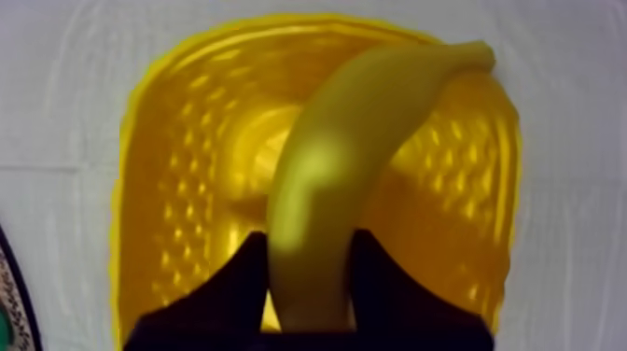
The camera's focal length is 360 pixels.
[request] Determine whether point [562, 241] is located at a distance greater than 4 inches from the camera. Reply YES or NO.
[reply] YES
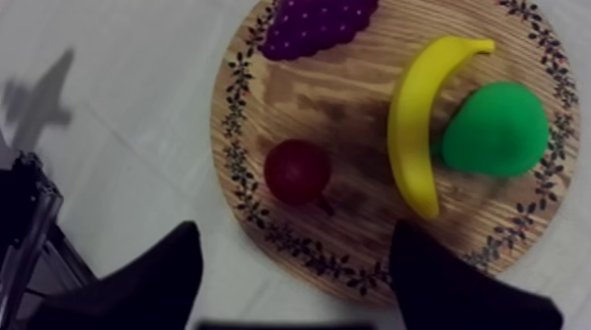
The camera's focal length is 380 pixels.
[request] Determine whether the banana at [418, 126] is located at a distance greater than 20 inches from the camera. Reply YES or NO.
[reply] NO
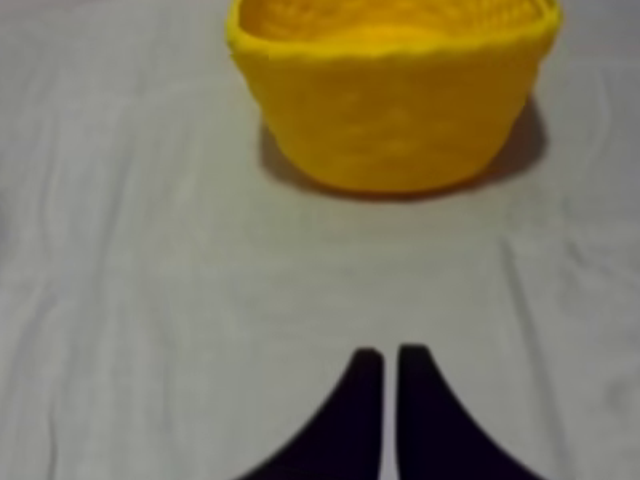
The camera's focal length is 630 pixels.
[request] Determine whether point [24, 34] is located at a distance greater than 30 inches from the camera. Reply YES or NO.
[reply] NO
